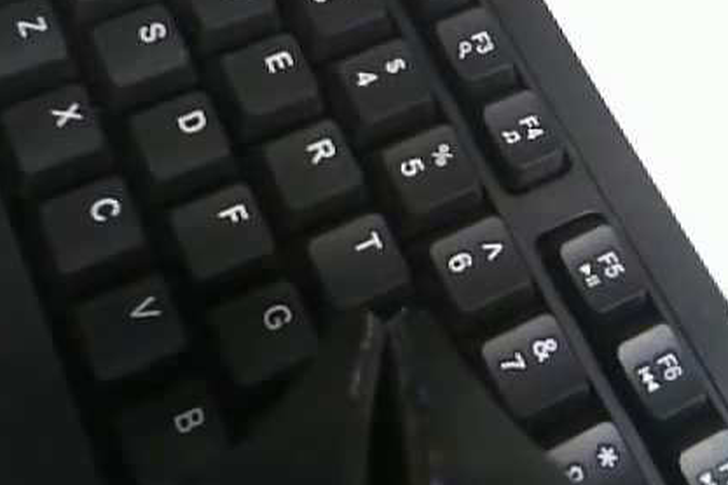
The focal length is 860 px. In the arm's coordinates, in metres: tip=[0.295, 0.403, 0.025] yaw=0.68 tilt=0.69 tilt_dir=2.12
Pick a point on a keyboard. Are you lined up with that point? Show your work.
Keyboard: pixel (196, 74)
Spot straight below the gripper: (366, 425)
Error right in the picture ≈ -0.033 m
Error up in the picture ≈ 0.061 m
Picture right, in the arm's axes = (cos(yaw), sin(yaw)) = (cos(0.68), sin(0.68)) = (0.778, 0.629)
Picture up, in the arm's axes = (-sin(yaw), cos(yaw)) = (-0.629, 0.778)
Move = error right × picture right + error up × picture up = -0.033 × (0.778, 0.629) + 0.061 × (-0.629, 0.778) = (-0.064, 0.027) m
New position = tip + move = (0.295, 0.403) + (-0.064, 0.027) = (0.231, 0.430) m
Distance to move = √((-0.064)² + 0.027²) = 0.069 m
Lined up (within 0.02 m)? 0.069 ≥ 0.02, so no
